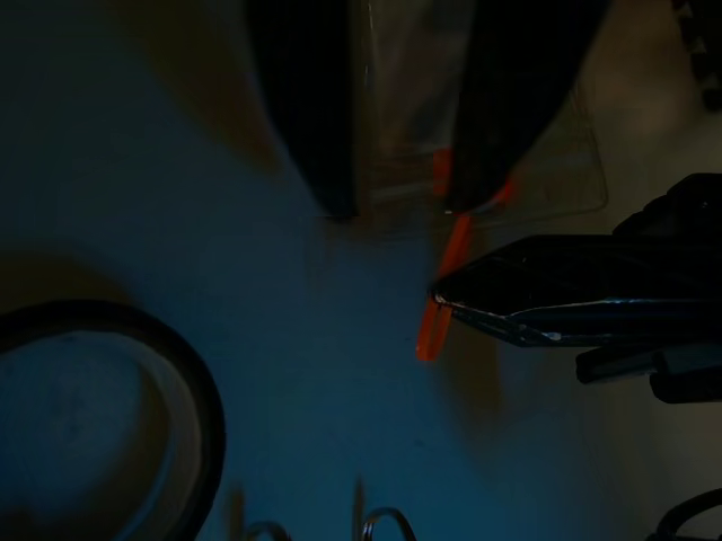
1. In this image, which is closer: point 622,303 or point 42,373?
point 42,373
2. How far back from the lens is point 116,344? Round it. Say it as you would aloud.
four inches
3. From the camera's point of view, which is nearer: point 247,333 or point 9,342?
point 9,342
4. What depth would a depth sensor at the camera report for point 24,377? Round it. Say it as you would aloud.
three inches
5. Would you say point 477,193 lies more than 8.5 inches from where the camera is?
no
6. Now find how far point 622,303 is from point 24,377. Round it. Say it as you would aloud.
five inches
